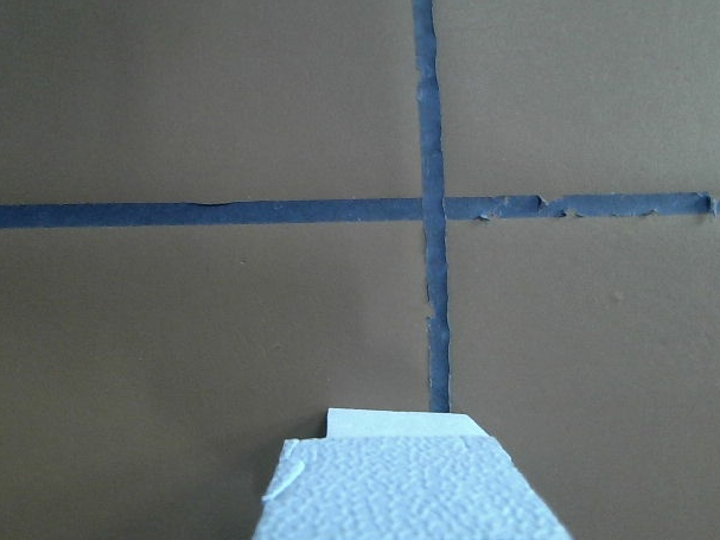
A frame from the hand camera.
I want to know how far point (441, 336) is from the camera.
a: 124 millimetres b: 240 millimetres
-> b
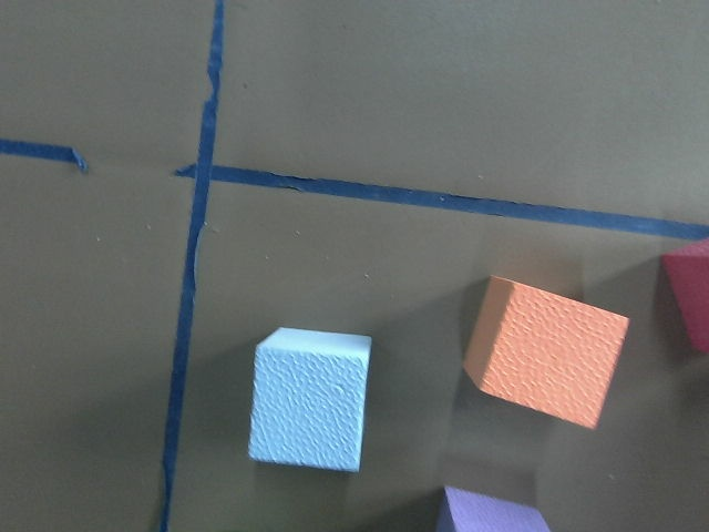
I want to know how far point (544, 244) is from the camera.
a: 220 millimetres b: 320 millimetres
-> b
